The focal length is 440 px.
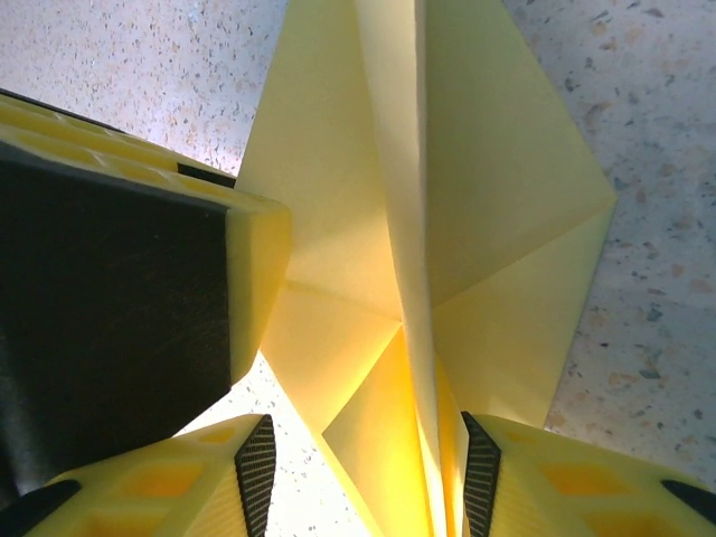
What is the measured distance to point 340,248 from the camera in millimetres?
110

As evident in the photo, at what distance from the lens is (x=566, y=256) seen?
0.09 meters

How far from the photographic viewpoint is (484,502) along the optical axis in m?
0.07

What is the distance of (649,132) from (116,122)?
257 millimetres

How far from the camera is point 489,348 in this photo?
4.17 inches

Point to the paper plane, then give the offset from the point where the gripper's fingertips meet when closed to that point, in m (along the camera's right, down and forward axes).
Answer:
[503,214], offset (0.032, -0.048, 0.007)

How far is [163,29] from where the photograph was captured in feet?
0.65

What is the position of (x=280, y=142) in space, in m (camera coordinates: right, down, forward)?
(-0.019, -0.032, 0.106)

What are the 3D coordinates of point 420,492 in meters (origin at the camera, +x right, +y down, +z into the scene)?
(0.016, 0.058, 0.115)

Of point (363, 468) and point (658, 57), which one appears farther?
point (363, 468)

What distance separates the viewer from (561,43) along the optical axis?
0.09 m

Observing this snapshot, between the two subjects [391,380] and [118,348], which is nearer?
[118,348]

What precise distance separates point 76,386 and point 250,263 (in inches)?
1.24

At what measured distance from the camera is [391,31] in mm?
99

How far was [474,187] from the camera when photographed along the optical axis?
4.06 inches

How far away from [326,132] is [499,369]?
2.78 inches
